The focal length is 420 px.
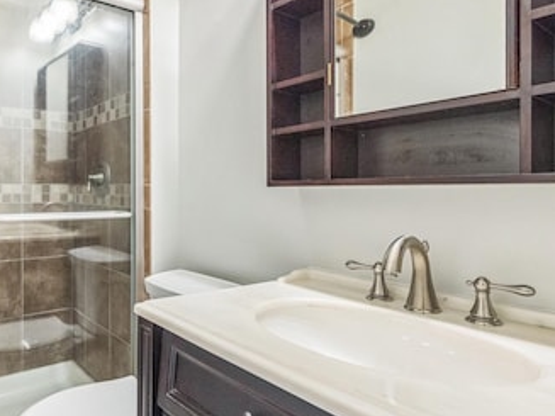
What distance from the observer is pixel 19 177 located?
61.3 inches

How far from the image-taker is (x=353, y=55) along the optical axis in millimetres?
1098

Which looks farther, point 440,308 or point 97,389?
point 97,389

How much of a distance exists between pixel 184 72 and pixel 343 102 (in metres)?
0.83

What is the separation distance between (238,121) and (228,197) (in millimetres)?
271

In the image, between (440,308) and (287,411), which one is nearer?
(287,411)

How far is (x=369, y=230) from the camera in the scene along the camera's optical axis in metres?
1.13

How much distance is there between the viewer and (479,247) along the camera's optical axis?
981mm

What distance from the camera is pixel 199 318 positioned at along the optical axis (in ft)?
2.58

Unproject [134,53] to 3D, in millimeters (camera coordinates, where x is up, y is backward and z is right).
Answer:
(643, -1610, -598)

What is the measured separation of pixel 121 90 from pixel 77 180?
0.45 meters

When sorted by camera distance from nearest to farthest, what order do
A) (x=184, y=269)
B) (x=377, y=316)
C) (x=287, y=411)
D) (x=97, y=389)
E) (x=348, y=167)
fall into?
(x=287, y=411) < (x=377, y=316) < (x=348, y=167) < (x=97, y=389) < (x=184, y=269)

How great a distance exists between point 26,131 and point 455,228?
160 centimetres

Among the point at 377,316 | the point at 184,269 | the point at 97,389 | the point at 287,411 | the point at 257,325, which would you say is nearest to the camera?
the point at 287,411

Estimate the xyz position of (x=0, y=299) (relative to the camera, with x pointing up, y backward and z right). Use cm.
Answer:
(-39, -156, -116)

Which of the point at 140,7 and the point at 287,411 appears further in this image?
the point at 140,7

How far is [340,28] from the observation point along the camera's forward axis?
1.10 m

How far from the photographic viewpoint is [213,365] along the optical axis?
2.38ft

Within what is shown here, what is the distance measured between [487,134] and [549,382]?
499 mm

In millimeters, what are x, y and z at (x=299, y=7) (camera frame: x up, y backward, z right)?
(562, -1178, 47)

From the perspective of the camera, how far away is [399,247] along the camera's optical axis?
0.91 m

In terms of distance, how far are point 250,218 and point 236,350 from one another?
2.53ft

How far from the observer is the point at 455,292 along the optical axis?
3.33 feet
